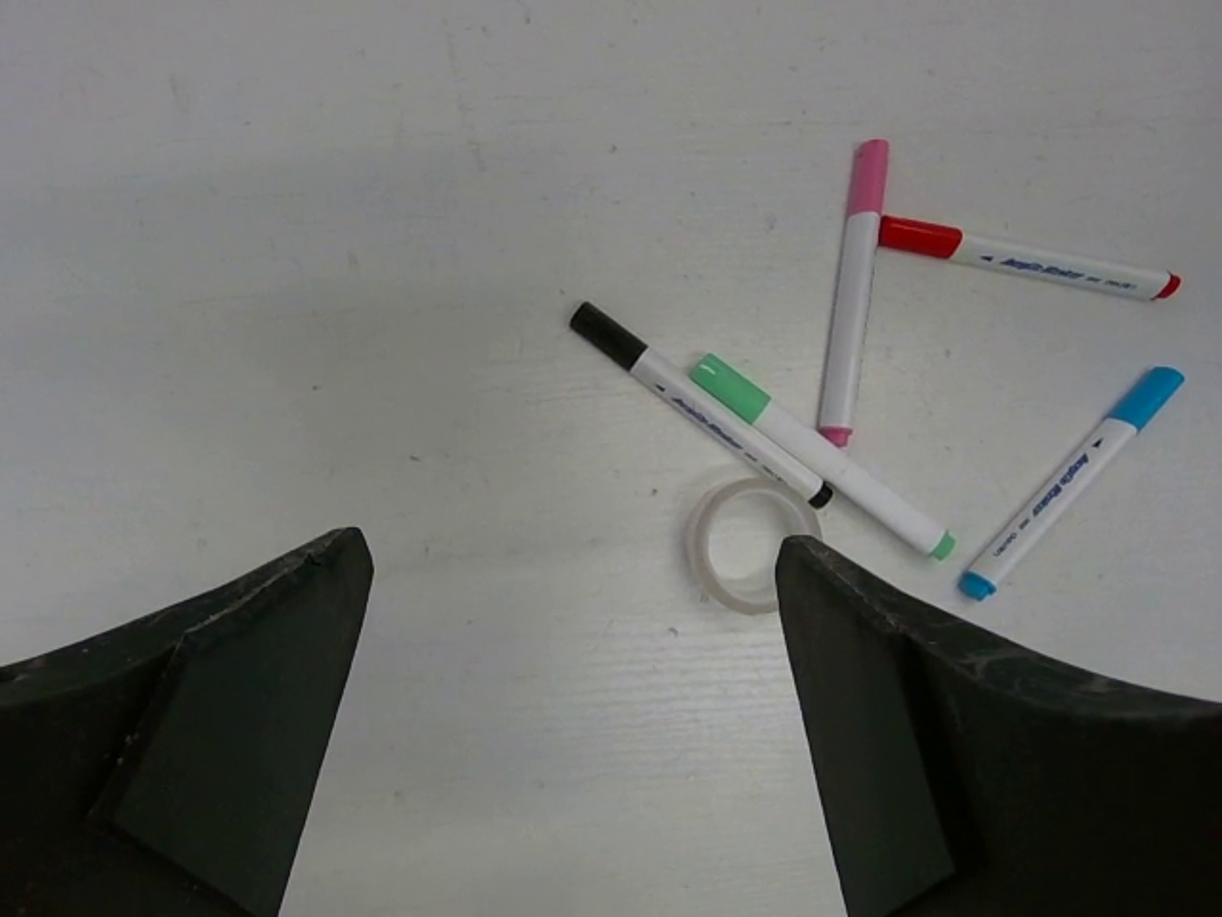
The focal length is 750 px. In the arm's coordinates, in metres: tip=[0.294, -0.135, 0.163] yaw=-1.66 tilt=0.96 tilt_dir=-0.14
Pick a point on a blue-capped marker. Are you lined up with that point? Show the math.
Blue-capped marker: at (1156, 386)
Spot straight below the gripper: (557, 535)
Error right in the image ≈ 0.240 m
Error up in the image ≈ 0.061 m
Image right, in the arm's axes = (cos(yaw), sin(yaw)) = (cos(-1.66), sin(-1.66)) = (-0.089, -0.996)
Image up, in the arm's axes = (-sin(yaw), cos(yaw)) = (0.996, -0.089)
Move = error right × image right + error up × image up = 0.240 × (-0.089, -0.996) + 0.061 × (0.996, -0.089) = (0.039, -0.244) m
Target = tip + move = (0.294, -0.135) + (0.039, -0.244) = (0.333, -0.379) m
Length of the move = √(0.039² + (-0.244)²) = 0.247 m
Lined up (within 0.02 m)? 0.247 ≥ 0.02, so no
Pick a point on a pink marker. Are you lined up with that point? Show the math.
Pink marker: at (860, 247)
Spot straight below the gripper: (557, 535)
Error right in the image ≈ 0.117 m
Error up in the image ≈ 0.113 m
Image right, in the arm's axes = (cos(yaw), sin(yaw)) = (cos(-1.66), sin(-1.66)) = (-0.089, -0.996)
Image up, in the arm's axes = (-sin(yaw), cos(yaw)) = (0.996, -0.089)
Move = error right × image right + error up × image up = 0.117 × (-0.089, -0.996) + 0.113 × (0.996, -0.089) = (0.102, -0.127) m
Target = tip + move = (0.294, -0.135) + (0.102, -0.127) = (0.396, -0.262) m
Length of the move = √(0.102² + (-0.127)²) = 0.163 m
Lined up (within 0.02 m)? 0.163 ≥ 0.02, so no
